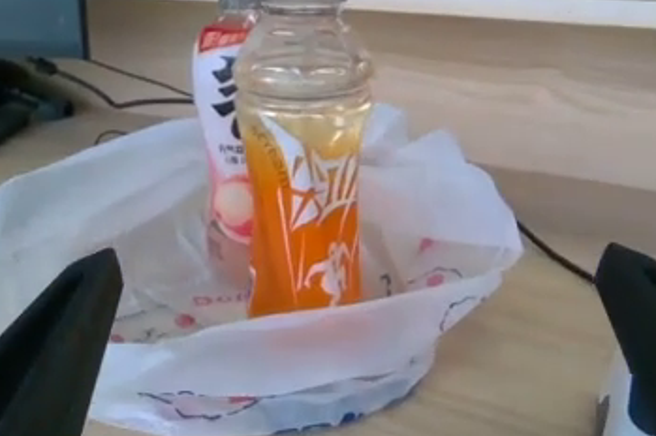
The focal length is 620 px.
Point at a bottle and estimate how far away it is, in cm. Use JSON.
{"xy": [303, 59], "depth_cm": 27.7}
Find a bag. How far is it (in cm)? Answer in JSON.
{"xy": [215, 374], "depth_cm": 30.3}
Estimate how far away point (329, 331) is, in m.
0.323
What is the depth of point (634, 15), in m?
0.446
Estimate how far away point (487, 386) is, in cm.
35.6
